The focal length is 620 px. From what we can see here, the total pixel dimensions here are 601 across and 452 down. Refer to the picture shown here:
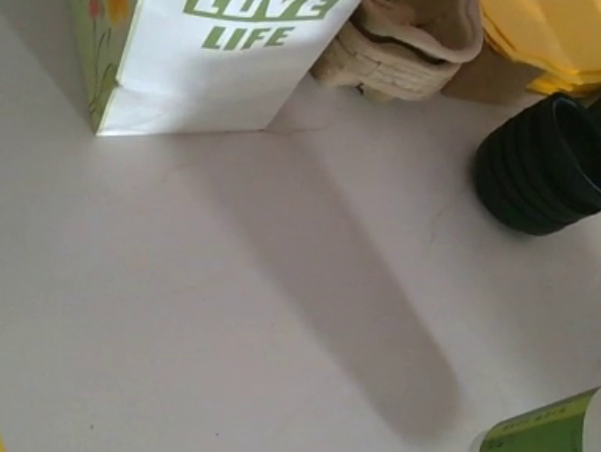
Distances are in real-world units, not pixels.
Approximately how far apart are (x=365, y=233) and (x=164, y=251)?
0.14m

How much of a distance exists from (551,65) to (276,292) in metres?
0.29

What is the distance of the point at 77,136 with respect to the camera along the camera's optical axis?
0.35 m

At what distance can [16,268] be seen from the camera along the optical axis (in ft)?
1.00

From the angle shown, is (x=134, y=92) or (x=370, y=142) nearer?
(x=134, y=92)

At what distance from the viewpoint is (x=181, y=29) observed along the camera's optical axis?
0.915 ft

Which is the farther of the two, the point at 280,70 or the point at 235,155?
the point at 235,155

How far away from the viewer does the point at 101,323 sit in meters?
0.31

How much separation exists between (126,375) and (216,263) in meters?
0.08

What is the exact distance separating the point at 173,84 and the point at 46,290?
12.2cm

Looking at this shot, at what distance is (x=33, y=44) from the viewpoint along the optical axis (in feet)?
1.17

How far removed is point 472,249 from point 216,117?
0.688ft

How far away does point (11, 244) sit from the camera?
30.8 centimetres

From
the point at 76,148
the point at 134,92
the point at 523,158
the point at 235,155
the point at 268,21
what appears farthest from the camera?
the point at 523,158

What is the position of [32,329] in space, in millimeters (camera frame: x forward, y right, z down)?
(297, -129, 50)

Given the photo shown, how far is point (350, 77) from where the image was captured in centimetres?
41.8

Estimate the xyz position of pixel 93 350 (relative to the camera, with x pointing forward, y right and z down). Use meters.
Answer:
(0.306, -0.102, 0.061)

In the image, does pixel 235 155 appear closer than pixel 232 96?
No

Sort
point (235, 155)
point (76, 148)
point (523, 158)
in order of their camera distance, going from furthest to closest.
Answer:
point (523, 158), point (235, 155), point (76, 148)

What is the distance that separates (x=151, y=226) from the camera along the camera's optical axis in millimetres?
345

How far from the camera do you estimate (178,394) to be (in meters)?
0.32

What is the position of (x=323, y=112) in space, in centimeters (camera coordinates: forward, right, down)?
(43.6, 1.6, -8.0)

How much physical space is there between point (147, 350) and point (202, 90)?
0.457ft
